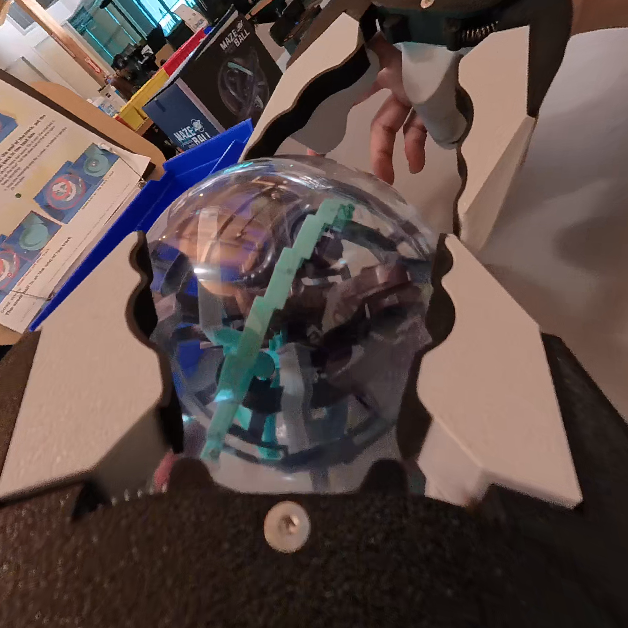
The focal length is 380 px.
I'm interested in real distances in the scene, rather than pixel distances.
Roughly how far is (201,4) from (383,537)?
4.442m

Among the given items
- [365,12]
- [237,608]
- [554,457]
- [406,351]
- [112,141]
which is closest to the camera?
[237,608]

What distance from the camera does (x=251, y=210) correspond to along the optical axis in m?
0.136

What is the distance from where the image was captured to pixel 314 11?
83.1 centimetres

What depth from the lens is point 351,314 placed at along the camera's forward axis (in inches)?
5.22

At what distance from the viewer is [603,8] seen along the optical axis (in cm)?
19.6

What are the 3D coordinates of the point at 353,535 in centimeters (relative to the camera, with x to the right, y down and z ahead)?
(0.5, 2.8, 5.4)

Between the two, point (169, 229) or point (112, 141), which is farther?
point (112, 141)

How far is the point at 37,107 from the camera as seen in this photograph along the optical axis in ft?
1.553

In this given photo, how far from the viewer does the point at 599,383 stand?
0.179 metres

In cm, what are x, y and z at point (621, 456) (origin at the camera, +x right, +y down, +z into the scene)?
(5.0, 2.2, 7.0)

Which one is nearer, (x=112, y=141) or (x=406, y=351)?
(x=406, y=351)

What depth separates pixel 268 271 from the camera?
12.7cm

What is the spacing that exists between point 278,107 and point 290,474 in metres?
0.169

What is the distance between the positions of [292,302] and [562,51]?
5.48 inches

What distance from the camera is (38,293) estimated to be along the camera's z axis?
1.409 feet

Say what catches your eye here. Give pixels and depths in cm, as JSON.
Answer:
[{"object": "maze ball", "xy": [291, 310], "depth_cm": 12.8}]

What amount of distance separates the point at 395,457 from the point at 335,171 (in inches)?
4.45
